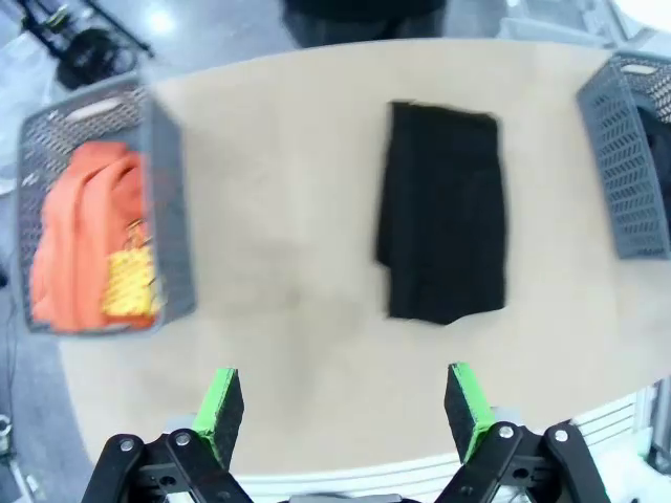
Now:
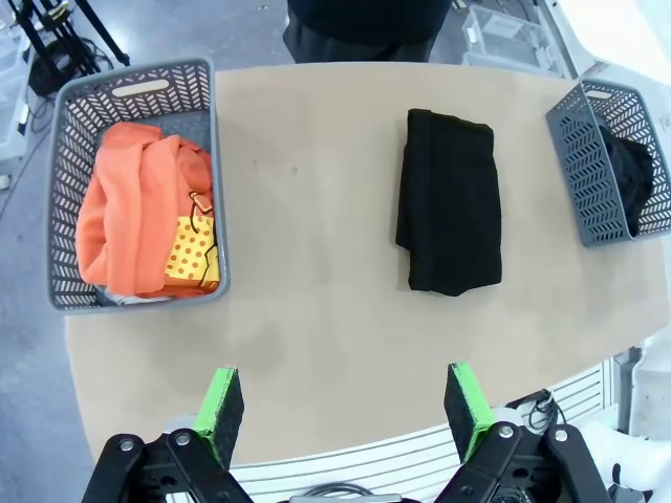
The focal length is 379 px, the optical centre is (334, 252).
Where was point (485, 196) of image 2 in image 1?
[490, 203]
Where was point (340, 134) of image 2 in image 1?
[316, 134]
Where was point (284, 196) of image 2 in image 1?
[252, 209]
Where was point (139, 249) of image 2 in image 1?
[74, 292]
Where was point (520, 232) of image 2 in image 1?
[538, 243]
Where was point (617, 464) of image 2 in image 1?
[635, 499]
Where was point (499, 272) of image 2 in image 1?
[501, 297]
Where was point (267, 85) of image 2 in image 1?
[237, 83]
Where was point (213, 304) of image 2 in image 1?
[182, 325]
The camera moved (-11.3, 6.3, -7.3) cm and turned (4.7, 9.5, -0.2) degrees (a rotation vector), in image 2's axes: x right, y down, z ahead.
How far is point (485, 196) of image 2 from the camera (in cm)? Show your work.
In image 1: (490, 203)
Lens distortion: too large to triangulate
Estimated depth ≈ 54.1 cm
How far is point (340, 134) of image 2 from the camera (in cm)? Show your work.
In image 1: (316, 134)
Lens distortion: small
Corrected for the turn = (316, 134) rotated by (-4.7, -9.5, 0.2) degrees = (253, 165)
Disparity in x = 253 − 340 = -87 px
Pixels from centre = 253 − 334 = -81 px
Depth = (focal length × move right − pixels from centre × move ahead) / disparity = (379 × (-11.3) − (-81) × (-7.3)) / (-87) = (-4282.7 − 591.3) / (-87) = -4874 / (-87) = 56.0 cm
